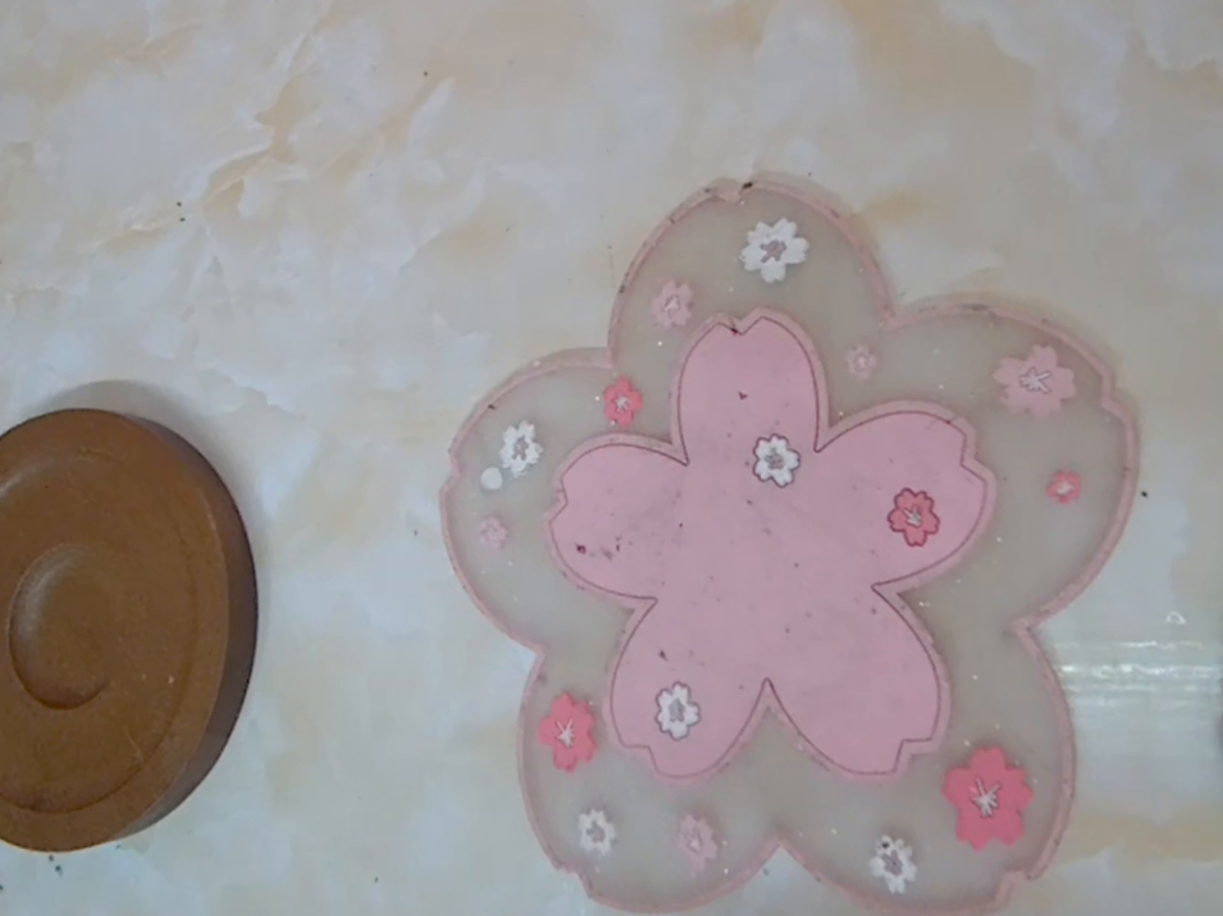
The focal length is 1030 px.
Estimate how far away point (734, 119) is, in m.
0.245
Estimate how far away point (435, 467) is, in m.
0.257
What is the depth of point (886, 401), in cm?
22.4
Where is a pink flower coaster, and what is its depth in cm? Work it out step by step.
Location: (781, 509)
Edges: (444, 491), (1048, 615)
Size in the image = sqrt((1048 - 444)^2 + (615 - 491)^2) = 617 px
Real size ≈ 14.0 cm
Depth = focal length * real size / size in the image = 1030 * 14.0 / 617 = 23.4 cm
